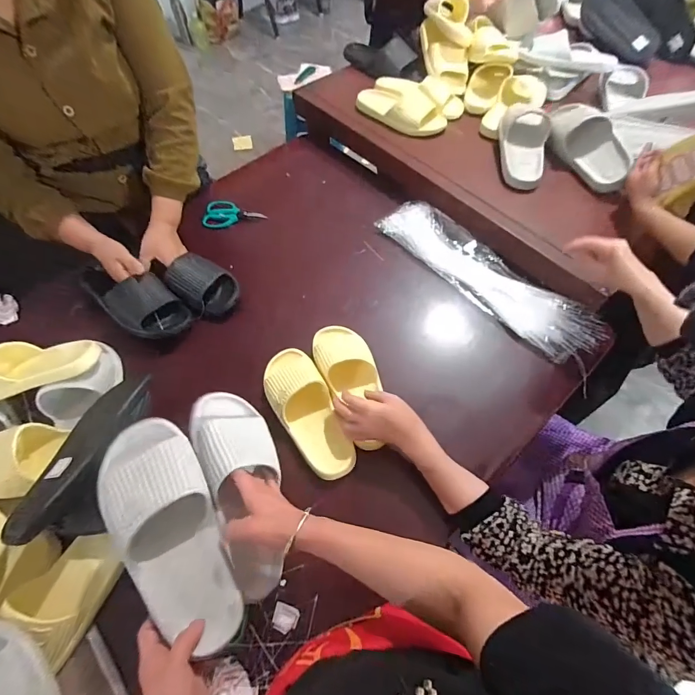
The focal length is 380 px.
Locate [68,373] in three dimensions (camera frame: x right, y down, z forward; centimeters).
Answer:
(-46.4, 4.3, 63.6)

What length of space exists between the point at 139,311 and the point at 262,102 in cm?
209.8

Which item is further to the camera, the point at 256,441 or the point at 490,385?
the point at 490,385

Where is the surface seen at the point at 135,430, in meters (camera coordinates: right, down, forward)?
(-0.260, 0.103, 0.468)

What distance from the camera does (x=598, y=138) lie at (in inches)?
32.62

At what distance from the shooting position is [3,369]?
0.647 m

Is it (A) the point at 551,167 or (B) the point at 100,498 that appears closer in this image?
(B) the point at 100,498

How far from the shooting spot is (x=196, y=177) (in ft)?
2.599

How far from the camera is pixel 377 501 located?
593mm

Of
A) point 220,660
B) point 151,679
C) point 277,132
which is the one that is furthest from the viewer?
point 277,132

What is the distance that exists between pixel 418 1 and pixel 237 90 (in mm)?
1554

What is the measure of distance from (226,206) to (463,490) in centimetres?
80.4

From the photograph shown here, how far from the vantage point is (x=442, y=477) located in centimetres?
55.2

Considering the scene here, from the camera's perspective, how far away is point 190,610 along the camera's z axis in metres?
0.410

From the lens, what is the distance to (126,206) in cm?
80.1

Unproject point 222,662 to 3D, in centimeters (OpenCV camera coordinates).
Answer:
(-16.6, 42.0, 50.1)

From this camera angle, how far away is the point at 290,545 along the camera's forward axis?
412mm

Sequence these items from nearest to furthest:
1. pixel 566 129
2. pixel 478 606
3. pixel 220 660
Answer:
pixel 478 606
pixel 220 660
pixel 566 129

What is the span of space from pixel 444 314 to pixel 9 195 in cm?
85.7

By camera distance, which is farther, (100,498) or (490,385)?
(490,385)

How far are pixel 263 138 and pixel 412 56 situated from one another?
1541mm

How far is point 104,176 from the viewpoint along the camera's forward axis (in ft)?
2.520

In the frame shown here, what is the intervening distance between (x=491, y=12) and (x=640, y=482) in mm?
1296
